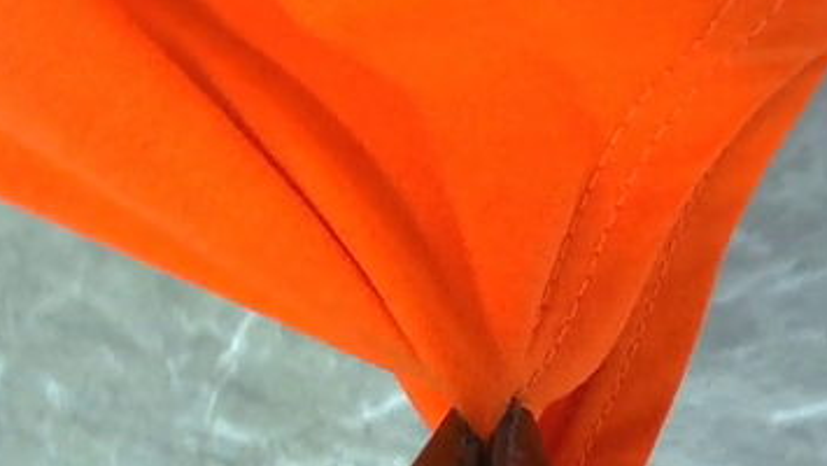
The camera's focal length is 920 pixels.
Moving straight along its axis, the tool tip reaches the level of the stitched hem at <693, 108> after 1.8 inches.
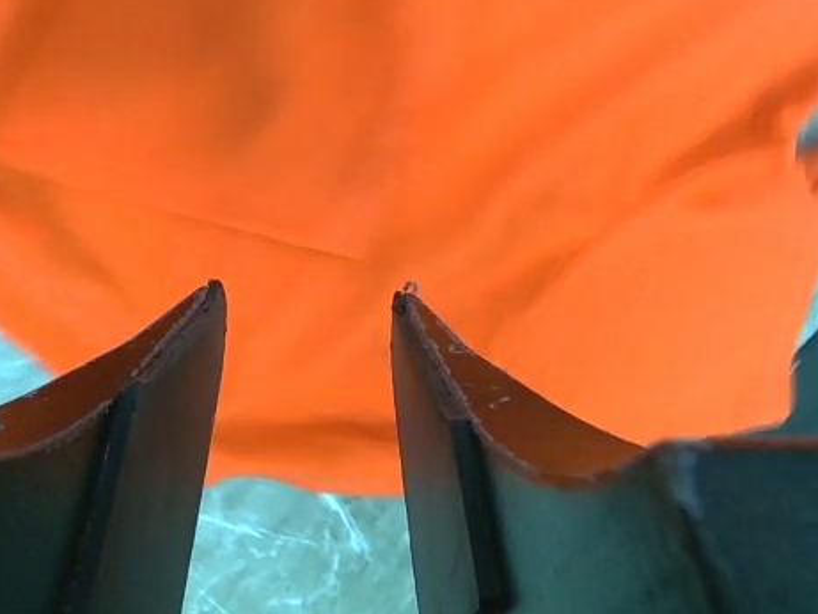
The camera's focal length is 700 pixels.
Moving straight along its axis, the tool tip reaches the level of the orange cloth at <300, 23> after 3.8 inches.
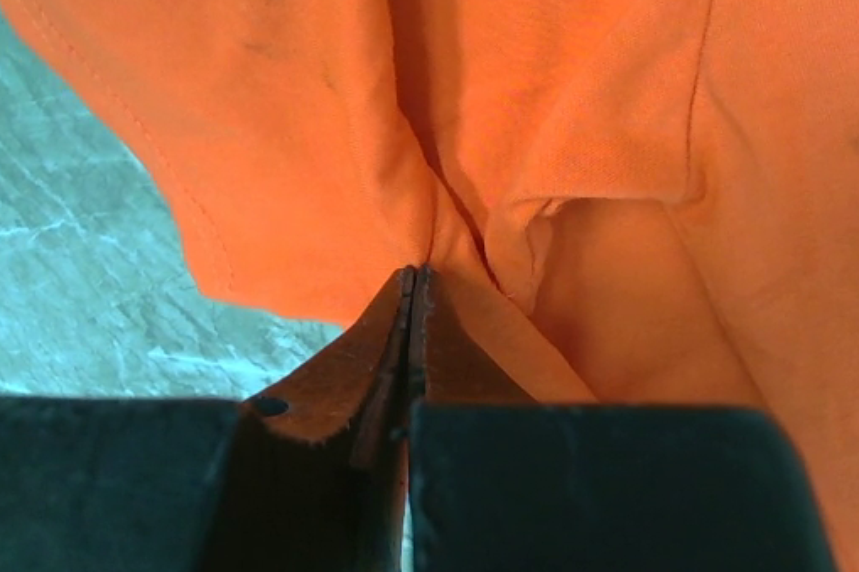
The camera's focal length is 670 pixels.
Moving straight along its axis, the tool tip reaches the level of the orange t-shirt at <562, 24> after 1.4 inches.
